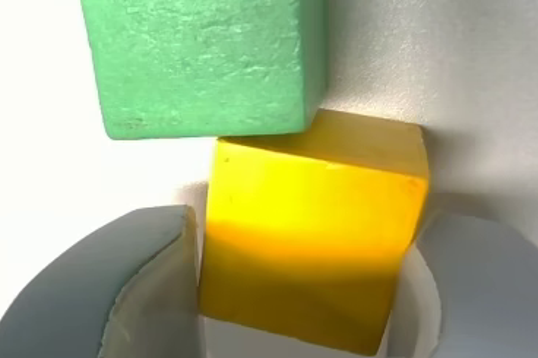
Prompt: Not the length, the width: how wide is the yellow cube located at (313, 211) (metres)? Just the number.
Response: 0.038

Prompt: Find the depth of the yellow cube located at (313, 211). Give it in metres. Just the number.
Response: 0.104

